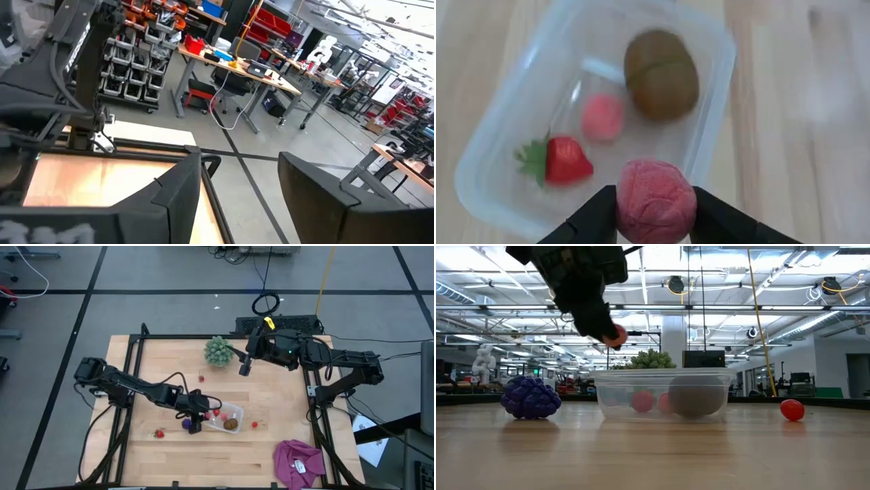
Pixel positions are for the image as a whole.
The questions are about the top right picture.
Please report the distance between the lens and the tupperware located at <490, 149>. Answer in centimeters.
That's 19.6 centimeters.

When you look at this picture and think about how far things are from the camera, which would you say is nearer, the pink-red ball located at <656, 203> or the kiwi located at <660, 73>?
The pink-red ball is nearer.

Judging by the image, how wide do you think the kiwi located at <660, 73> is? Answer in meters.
0.049 meters or so.

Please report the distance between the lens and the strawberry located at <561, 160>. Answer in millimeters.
About 174 millimeters from the camera.

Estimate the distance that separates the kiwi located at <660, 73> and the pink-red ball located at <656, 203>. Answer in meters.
The distance is about 0.123 meters.

